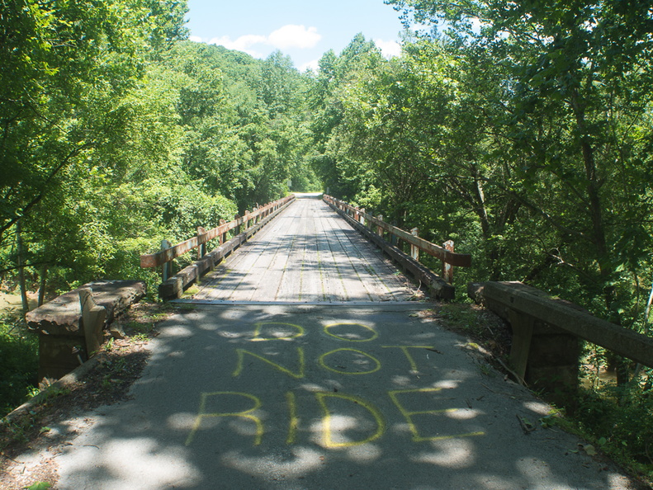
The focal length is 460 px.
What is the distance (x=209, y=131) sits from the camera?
101ft

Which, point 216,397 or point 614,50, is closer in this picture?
point 216,397

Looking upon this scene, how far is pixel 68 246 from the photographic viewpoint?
9.72 meters

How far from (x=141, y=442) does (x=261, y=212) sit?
16.9m

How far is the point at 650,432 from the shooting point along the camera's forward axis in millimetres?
4613

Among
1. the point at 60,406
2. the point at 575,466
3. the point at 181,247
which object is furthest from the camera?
the point at 181,247

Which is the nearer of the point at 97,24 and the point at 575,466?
the point at 575,466

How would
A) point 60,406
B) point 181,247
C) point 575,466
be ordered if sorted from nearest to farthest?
point 575,466 < point 60,406 < point 181,247

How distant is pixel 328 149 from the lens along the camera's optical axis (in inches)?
1335

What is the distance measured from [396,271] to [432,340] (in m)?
4.35

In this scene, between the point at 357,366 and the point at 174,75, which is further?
the point at 174,75

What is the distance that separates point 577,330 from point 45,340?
4.82 meters

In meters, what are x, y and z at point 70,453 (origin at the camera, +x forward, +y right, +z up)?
(3.07, -1.72, -1.40)

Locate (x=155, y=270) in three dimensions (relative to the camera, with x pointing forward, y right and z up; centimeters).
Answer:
(2119, -793, -117)

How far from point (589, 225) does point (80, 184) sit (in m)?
9.96

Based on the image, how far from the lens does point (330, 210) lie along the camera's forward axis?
107 feet

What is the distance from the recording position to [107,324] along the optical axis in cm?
510

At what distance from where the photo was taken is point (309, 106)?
4903 cm

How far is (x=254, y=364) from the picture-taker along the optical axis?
4.59m

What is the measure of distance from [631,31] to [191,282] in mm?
7095

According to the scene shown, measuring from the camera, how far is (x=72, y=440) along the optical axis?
3.23m

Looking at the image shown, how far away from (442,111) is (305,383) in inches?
345

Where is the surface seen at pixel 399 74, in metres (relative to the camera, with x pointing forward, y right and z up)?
(15.46, 2.49, 5.77)
